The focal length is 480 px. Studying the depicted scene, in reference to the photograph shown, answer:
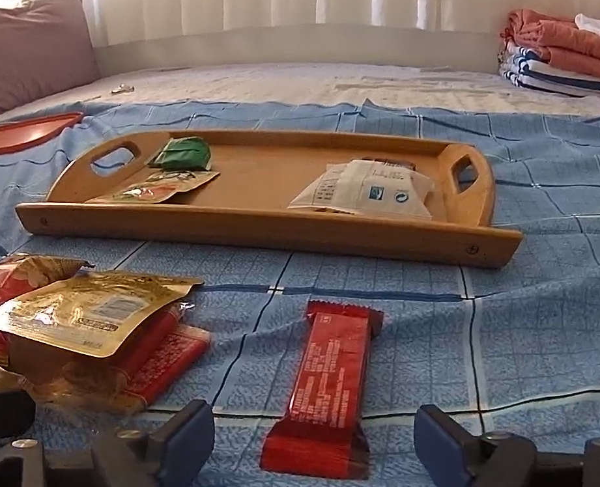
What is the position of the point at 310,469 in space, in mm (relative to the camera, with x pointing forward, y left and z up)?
(151, -3, -75)

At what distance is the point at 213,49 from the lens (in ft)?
5.536

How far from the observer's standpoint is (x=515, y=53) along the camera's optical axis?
136.2 cm

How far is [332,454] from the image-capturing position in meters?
0.155

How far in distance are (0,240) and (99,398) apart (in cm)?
23.8

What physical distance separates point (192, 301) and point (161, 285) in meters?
0.019

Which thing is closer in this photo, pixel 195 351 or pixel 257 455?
pixel 257 455

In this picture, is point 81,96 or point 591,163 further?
point 81,96

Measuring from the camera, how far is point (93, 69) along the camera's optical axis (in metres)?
1.693

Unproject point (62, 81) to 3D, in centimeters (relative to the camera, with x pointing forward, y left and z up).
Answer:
(153.2, 84.8, 59.8)

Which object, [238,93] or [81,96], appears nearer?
[238,93]

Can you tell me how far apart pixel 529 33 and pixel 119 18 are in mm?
1458

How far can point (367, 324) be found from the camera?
21.3cm

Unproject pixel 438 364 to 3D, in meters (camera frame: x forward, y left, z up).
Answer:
(0.205, -0.061, -0.053)

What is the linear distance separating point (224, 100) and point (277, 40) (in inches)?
32.59

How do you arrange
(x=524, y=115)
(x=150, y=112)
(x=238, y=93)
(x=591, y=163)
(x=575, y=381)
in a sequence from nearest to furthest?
(x=575, y=381) → (x=591, y=163) → (x=524, y=115) → (x=150, y=112) → (x=238, y=93)

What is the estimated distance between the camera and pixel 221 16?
1624 mm

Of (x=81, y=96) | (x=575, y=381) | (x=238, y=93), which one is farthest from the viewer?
(x=81, y=96)

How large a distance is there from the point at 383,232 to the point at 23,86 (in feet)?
5.027

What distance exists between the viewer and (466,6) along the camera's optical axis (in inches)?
57.26

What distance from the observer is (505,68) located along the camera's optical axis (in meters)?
1.462

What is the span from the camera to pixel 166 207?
12.74 inches

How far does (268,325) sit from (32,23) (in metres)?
1.644
